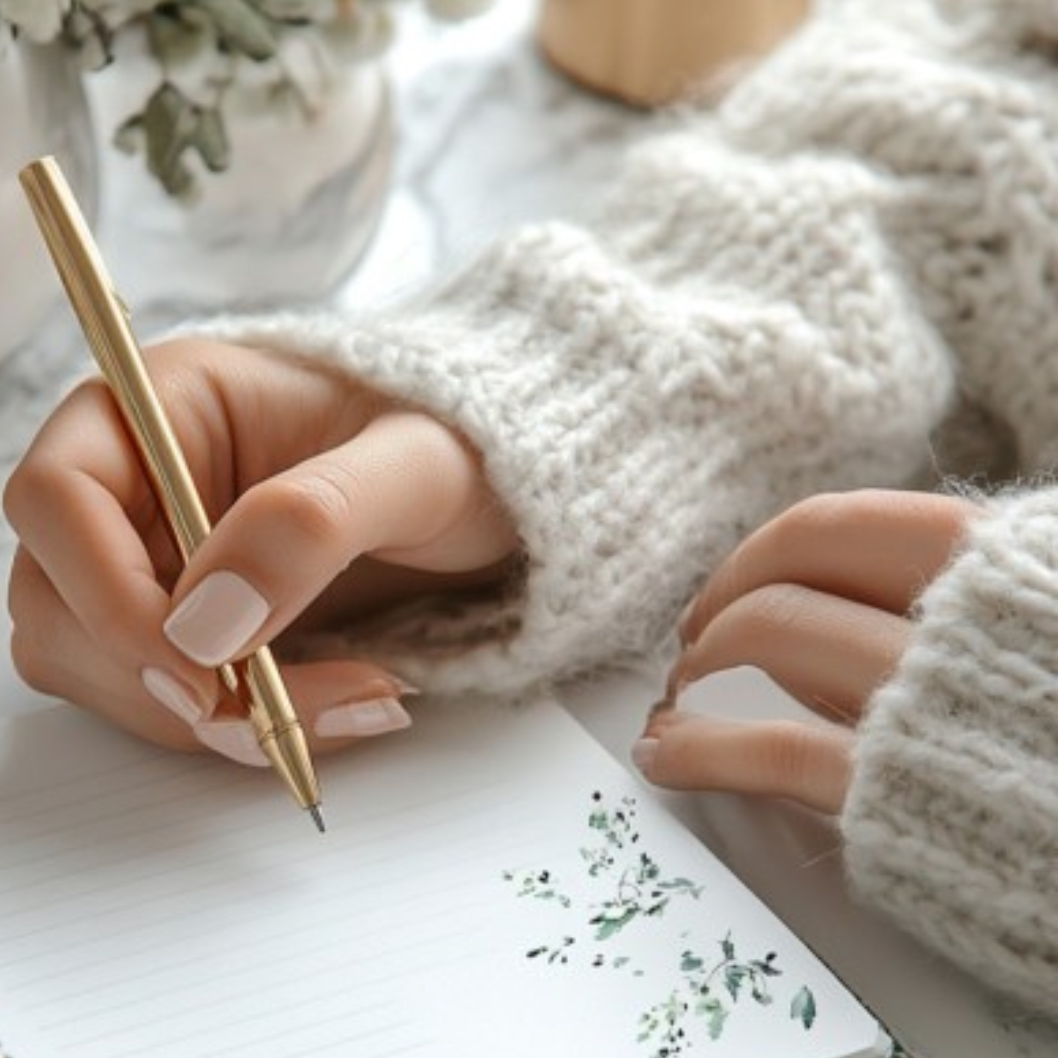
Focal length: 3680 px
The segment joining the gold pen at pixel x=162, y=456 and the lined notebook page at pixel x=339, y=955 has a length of 0.097 m.
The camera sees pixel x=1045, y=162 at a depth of 0.741 m.
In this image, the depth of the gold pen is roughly 0.656 m.
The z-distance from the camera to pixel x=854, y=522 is 0.674 m.
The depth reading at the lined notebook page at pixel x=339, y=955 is 0.626 m.
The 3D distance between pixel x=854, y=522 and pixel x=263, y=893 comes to 0.130 m.
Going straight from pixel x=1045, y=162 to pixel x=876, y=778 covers 0.170 m.
